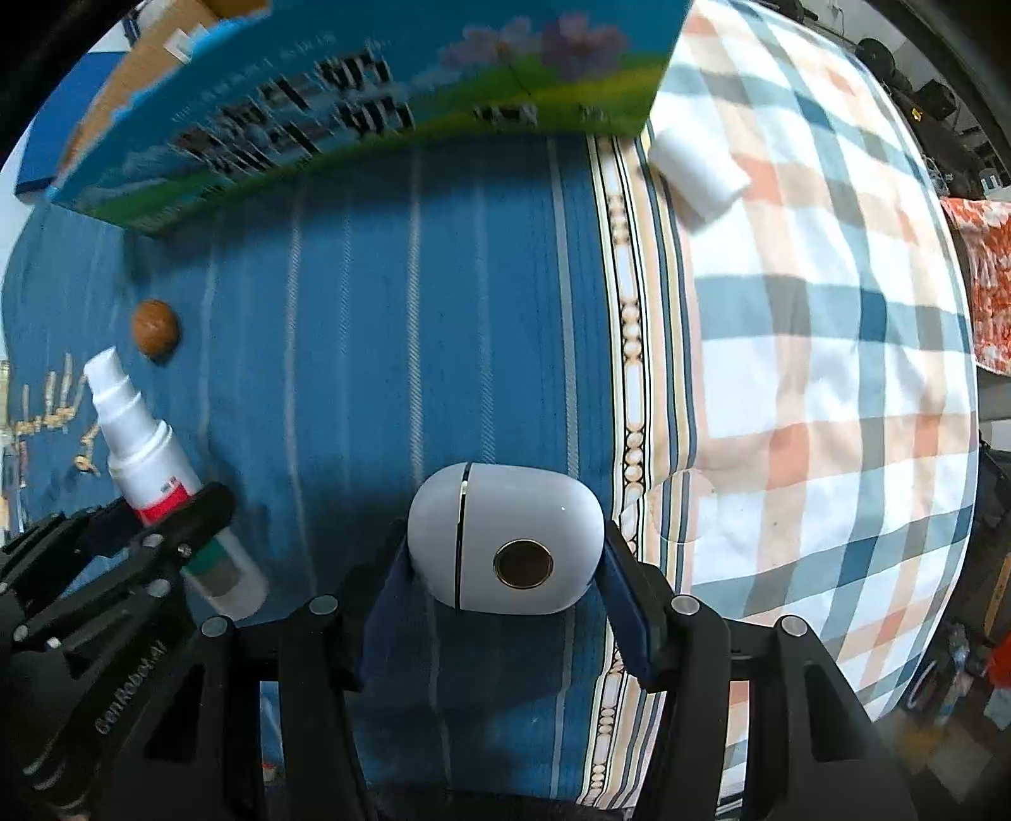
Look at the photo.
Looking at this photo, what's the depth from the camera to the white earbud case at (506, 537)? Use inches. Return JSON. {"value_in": 3.9}
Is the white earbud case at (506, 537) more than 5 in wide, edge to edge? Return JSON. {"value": false}
